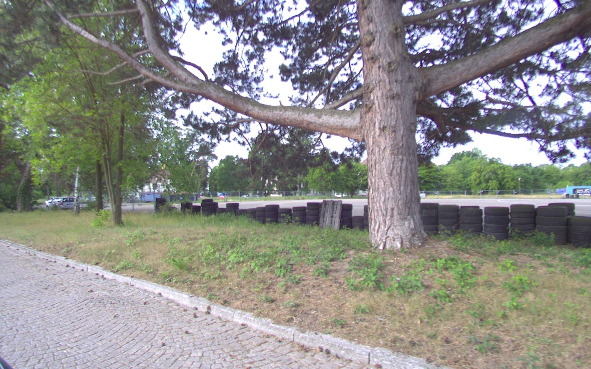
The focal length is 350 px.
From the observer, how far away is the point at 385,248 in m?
5.70

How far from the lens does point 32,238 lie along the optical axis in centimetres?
1137

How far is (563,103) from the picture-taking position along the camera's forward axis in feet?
20.2

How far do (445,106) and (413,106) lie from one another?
5.97 feet

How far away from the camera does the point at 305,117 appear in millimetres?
7833

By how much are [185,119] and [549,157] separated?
11775 millimetres

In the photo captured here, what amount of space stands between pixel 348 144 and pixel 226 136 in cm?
496

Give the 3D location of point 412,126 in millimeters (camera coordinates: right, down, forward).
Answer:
(1966, -948, 6072)

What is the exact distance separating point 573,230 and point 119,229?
1394 centimetres

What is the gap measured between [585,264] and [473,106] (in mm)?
3384

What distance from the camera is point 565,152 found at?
9.16 m

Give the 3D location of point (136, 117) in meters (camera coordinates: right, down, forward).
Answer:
(-6.13, -2.53, 13.58)

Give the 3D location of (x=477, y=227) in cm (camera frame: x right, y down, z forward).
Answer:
(534, 125, 1054)

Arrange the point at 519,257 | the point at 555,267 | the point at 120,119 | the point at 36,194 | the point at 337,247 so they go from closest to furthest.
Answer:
the point at 555,267
the point at 519,257
the point at 337,247
the point at 120,119
the point at 36,194

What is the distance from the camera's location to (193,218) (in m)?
16.9

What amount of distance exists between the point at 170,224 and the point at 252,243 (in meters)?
6.76

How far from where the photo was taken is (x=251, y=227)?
12142 millimetres

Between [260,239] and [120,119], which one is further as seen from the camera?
[120,119]

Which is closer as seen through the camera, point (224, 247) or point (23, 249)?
point (224, 247)

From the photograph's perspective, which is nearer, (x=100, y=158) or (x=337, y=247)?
(x=337, y=247)

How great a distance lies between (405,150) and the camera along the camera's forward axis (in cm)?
591

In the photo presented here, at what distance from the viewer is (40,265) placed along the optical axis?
8.03 meters

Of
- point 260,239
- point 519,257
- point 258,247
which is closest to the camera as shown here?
point 519,257
